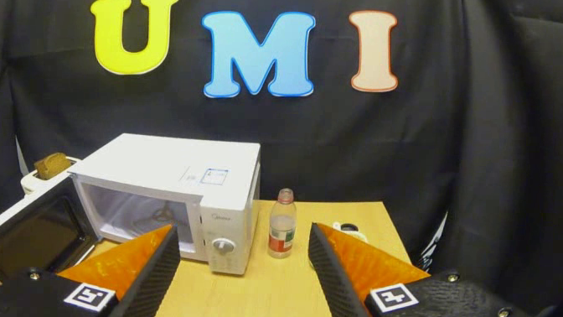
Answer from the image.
How far does the desk seen at <286, 305> lie from the point of view of this shot?
(A) 0.482 m
(B) 0.703 m
(C) 1.026 m
=> (A) 0.482 m
closest to cam between pixel <456, 49> and the microwave seen at <178, 192>?
(A) pixel <456, 49>
(B) the microwave seen at <178, 192>
=> (B) the microwave seen at <178, 192>
I need the actual distance from pixel <65, 0> to the microwave seen at <178, 192>, not the on-screen one.
(A) 0.931 m
(B) 1.398 m
(C) 0.620 m
=> (A) 0.931 m
Pixel <136, 64> is how far from the camera?
(A) 0.713 m
(B) 1.161 m
=> (A) 0.713 m
Camera-to-pixel <100, 200> range?
(A) 1.174 m
(B) 0.535 m
=> (B) 0.535 m
The desk seen at <286, 305> is how far from pixel <100, 200>?
(A) 0.505 m
(B) 1.086 m
=> (A) 0.505 m
what is distance of pixel <65, 0> to the camera
(A) 1.017 m
(B) 0.563 m
=> (B) 0.563 m
Does pixel <276, 101> lie beyond 2 m of the camera?
(A) No
(B) Yes
=> (A) No
